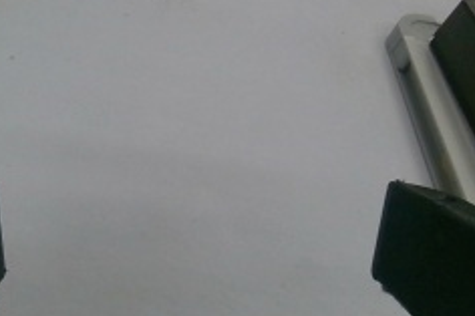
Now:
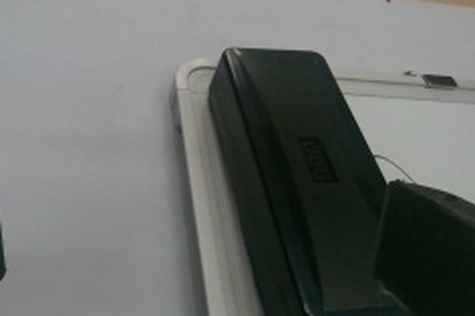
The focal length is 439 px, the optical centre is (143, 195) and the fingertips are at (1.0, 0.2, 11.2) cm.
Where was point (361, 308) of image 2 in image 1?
out of view
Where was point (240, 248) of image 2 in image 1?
out of view
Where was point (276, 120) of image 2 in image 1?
out of view
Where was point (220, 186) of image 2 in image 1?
[452, 111]
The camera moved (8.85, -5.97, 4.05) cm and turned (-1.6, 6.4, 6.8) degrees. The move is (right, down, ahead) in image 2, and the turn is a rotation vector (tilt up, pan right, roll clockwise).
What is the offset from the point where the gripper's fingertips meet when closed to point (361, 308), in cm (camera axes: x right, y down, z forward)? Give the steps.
Same point in image 1: out of view, so can't triangulate
Depth by eye: about 13.5 cm
Right of the camera = (x - centre x) * depth / focal length = (361 - 143) * 13.5 / 439 = 6.7 cm
Down from the camera = (y - centre y) * depth / focal length = (308 - 195) * 13.5 / 439 = 3.5 cm
From the fingertips = (right, down, depth) - fingertips = (6.7, 3.5, 13.5) - (1.0, 0.2, 11.2) = (5.7, 3.3, 2.3) cm
Between the fingers? no
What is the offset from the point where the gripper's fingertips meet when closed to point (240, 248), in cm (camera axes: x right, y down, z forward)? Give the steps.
Same point in image 1: out of view, so can't triangulate
Depth by eye: about 17.1 cm
Right of the camera = (x - centre x) * depth / focal length = (240 - 143) * 17.1 / 439 = 3.8 cm
Down from the camera = (y - centre y) * depth / focal length = (248 - 195) * 17.1 / 439 = 2.1 cm
From the fingertips = (right, down, depth) - fingertips = (3.8, 2.1, 17.1) - (1.0, 0.2, 11.2) = (2.8, 1.9, 5.9) cm
Between the fingers? no
